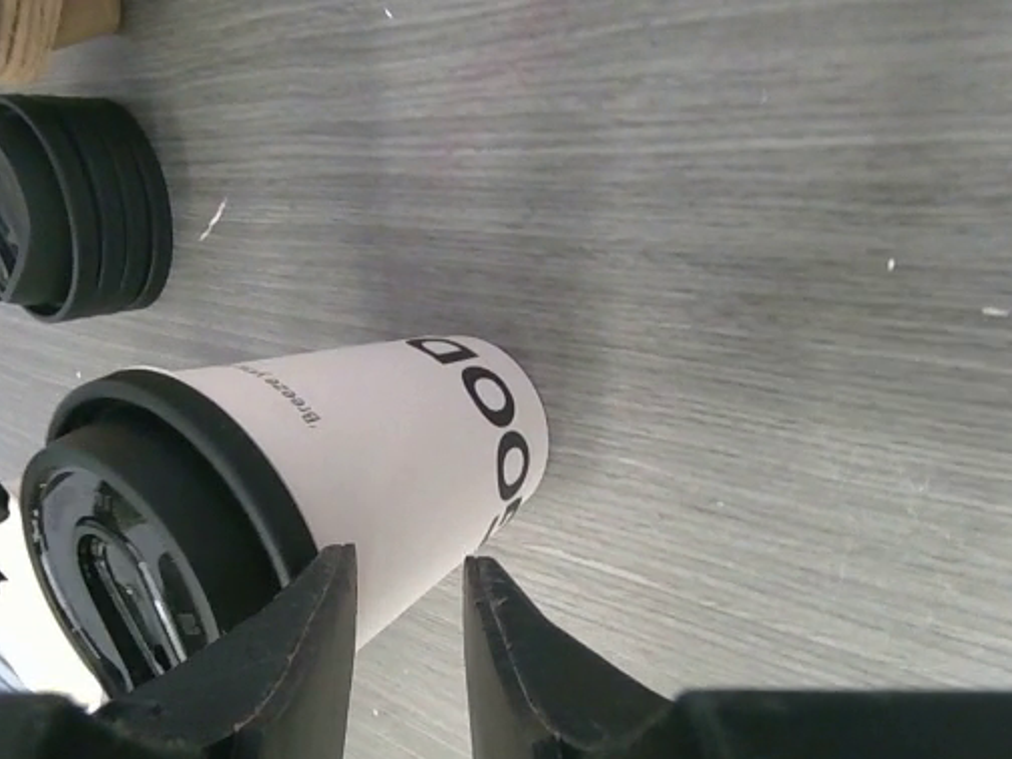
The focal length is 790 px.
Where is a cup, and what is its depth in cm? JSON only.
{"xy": [183, 492], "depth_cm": 14.8}
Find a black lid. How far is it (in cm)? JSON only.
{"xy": [165, 531], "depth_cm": 14.3}
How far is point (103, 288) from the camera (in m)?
0.318
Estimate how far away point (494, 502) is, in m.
0.211
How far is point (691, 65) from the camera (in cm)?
17.9
